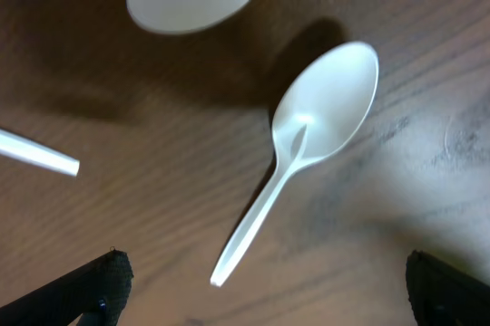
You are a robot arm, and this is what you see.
| the white spoon at pixel column 163, row 16 lateral side vs the fingertips | left |
| TCP approach distance the white spoon at pixel column 163, row 16 (cm) | 6.6 |
